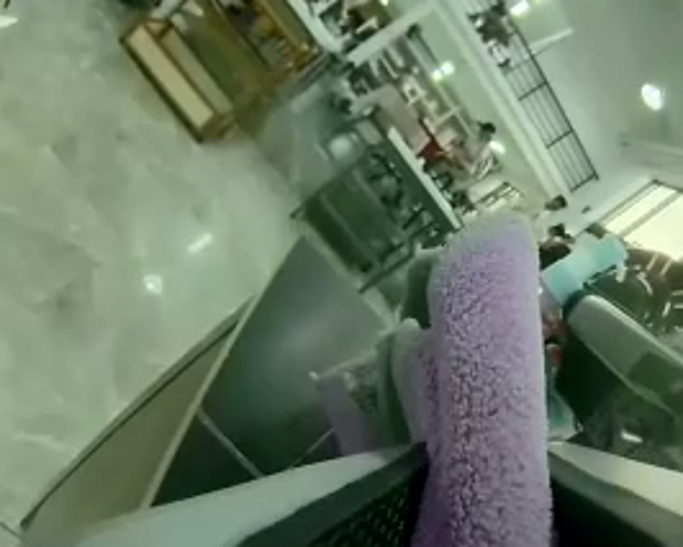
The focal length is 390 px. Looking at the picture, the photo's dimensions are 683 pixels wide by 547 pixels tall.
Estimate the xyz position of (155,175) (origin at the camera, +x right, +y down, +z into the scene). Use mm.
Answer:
(-752, -373, 1552)

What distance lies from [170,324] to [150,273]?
0.598ft

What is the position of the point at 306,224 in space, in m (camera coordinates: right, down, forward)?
(-0.223, -0.305, 2.516)

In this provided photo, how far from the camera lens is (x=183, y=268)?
55.63 inches

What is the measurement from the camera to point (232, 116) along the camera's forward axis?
6.723 ft

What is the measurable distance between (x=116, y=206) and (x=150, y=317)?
0.406m

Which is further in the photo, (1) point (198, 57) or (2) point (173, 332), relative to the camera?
(1) point (198, 57)

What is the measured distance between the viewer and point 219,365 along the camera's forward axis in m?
0.187

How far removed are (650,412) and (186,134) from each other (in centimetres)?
211.5

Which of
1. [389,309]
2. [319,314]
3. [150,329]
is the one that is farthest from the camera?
[389,309]

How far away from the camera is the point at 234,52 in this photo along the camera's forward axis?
6.279 feet

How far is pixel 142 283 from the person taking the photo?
48.10 inches

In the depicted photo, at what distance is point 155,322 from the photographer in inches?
46.40

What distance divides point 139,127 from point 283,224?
901mm

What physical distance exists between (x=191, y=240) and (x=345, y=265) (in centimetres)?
126.0

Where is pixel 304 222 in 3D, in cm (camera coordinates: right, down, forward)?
(-23.7, -31.8, 248.9)

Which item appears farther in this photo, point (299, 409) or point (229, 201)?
point (229, 201)

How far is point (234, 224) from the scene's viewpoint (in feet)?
6.049

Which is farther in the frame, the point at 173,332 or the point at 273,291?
the point at 173,332

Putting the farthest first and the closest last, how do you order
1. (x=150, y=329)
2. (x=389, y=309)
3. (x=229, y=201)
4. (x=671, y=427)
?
(x=389, y=309), (x=229, y=201), (x=150, y=329), (x=671, y=427)

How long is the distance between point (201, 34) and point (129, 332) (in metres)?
1.832

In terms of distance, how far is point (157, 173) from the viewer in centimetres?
156.8

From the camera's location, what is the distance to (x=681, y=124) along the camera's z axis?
2177 millimetres
